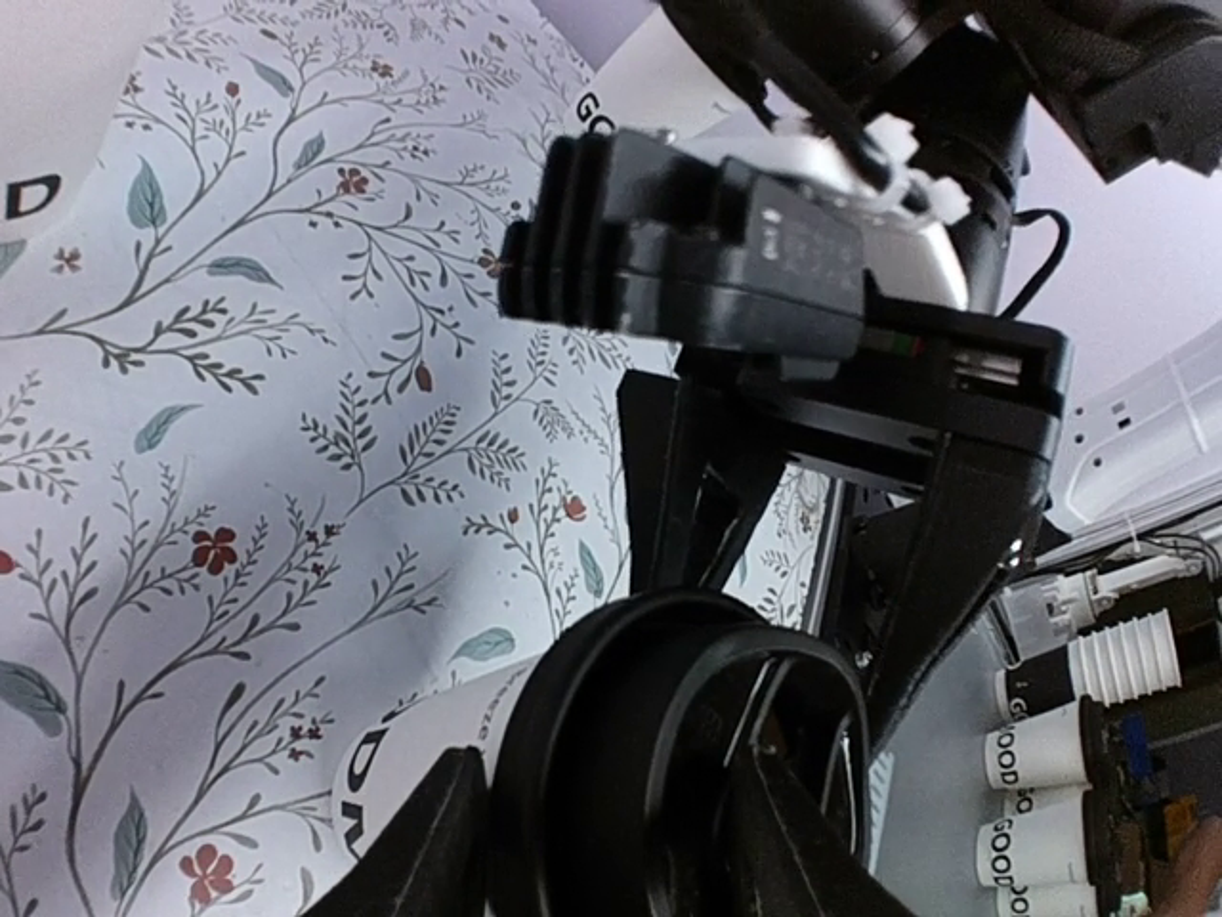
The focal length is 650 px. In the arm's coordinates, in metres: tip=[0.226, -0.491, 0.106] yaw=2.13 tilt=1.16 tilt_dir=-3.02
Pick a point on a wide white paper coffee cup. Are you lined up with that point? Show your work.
Wide white paper coffee cup: at (392, 755)
Where the gripper would land if lowered vertically: (608, 778)
Error right in the image ≈ -0.008 m
Error up in the image ≈ 0.005 m
Image right, in the arm's axes = (cos(yaw), sin(yaw)) = (cos(2.13), sin(2.13)) = (-0.531, 0.848)
Image up, in the arm's axes = (-sin(yaw), cos(yaw)) = (-0.848, -0.531)
Move = error right × image right + error up × image up = -0.008 × (-0.531, 0.848) + 0.005 × (-0.848, -0.531) = (0.000, -0.009) m
Goal = tip + move = (0.226, -0.491) + (0.000, -0.009) = (0.226, -0.500) m
Length of the move = √(0.000² + (-0.009)²) = 0.009 m
Lined up (within 0.02 m)? 0.009 < 0.02, so yes
